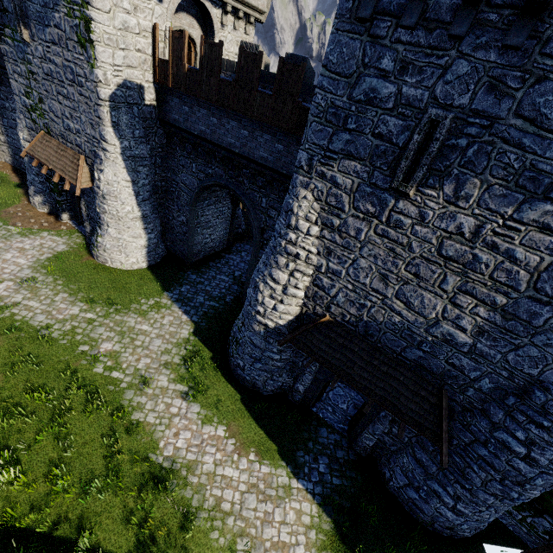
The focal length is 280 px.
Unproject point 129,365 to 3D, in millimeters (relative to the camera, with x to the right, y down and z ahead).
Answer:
(-6560, 3982, 12312)

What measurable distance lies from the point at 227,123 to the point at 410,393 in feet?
42.7

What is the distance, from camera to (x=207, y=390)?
12.3 metres

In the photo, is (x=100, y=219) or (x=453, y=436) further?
(x=100, y=219)

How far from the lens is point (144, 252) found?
1734cm

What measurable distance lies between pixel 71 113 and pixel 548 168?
1908 cm

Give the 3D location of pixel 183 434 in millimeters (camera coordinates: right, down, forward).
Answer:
(-3582, 6082, 10664)

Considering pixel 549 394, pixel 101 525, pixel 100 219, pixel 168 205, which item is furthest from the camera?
pixel 168 205

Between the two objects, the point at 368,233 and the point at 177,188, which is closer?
the point at 368,233

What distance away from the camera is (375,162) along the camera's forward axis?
7.24 m

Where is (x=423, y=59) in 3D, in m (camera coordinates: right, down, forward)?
(3.16, -4.66, 5.93)

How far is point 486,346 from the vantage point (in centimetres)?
750

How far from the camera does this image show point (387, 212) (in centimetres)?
755

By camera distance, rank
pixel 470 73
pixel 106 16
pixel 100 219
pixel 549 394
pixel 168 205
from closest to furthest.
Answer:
pixel 470 73, pixel 549 394, pixel 106 16, pixel 100 219, pixel 168 205

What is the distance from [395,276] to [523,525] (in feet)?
38.5

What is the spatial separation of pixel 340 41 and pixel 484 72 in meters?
3.23

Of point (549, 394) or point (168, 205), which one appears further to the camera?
point (168, 205)

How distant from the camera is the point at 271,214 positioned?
44.9ft

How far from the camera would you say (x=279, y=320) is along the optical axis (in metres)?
10.8

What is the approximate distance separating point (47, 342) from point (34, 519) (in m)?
6.75

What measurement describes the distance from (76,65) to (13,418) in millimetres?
14731

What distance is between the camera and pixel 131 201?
50.1ft

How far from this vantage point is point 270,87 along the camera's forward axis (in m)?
14.2
